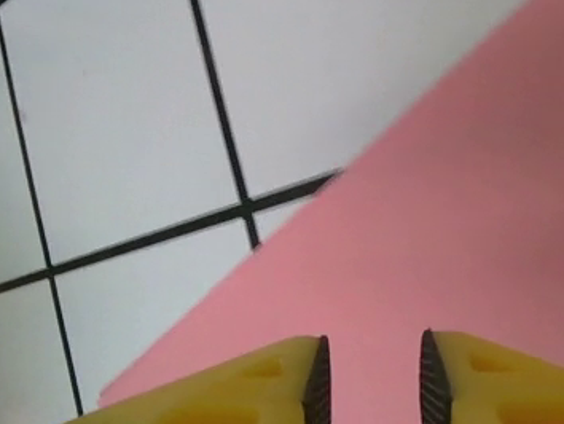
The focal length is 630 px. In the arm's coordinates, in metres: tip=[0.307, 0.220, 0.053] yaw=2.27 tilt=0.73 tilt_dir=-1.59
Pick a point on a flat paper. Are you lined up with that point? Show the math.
Flat paper: at (537, 208)
Going straight down, the gripper lands at: (494, 298)
Gap right in the picture ≈ 0.008 m
Gap up in the picture ≈ 0.019 m
Picture right, in the arm's axes = (cos(yaw), sin(yaw)) = (cos(2.27), sin(2.27)) = (-0.644, 0.765)
Picture up, in the arm's axes = (-sin(yaw), cos(yaw)) = (-0.765, -0.644)
Move = gap right × picture right + gap up × picture up = 0.008 × (-0.644, 0.765) + 0.019 × (-0.765, -0.644) = (-0.020, -0.006) m
Goal = tip + move = (0.307, 0.220) + (-0.020, -0.006) = (0.287, 0.214) m
Length of the move = √((-0.020)² + (-0.006)²) = 0.021 m
Lined up (within 0.02 m)? 0.021 ≥ 0.02, so no
